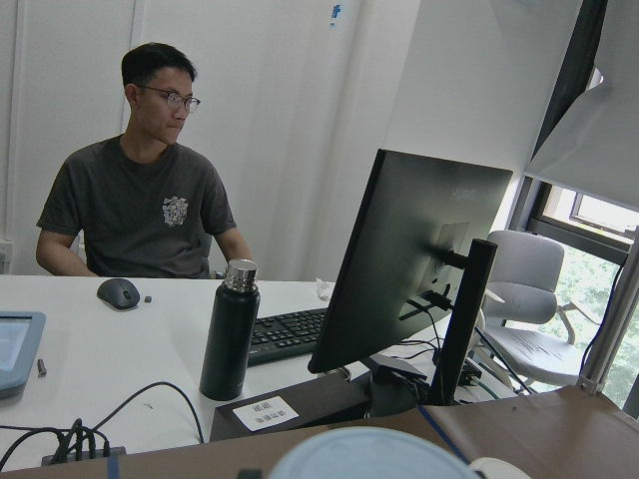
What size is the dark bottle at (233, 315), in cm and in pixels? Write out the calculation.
True size ≈ 23.0 cm
Opposite edges: (217, 399), (245, 260)
Size in pixels = √((245 − 217)² + (399 − 260)²) = 142 px
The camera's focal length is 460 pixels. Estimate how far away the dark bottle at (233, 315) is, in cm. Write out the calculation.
Depth = focal length × true size / size in pixels = 460 × 23.0 / 142 = 74.5 cm
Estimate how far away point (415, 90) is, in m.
1.929
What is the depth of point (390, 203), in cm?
58.7
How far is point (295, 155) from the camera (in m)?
2.429
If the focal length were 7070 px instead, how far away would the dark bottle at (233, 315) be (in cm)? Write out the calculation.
Depth = focal length × true size / size in pixels = 7070 × 23.0 / 142 = 1145.1 cm
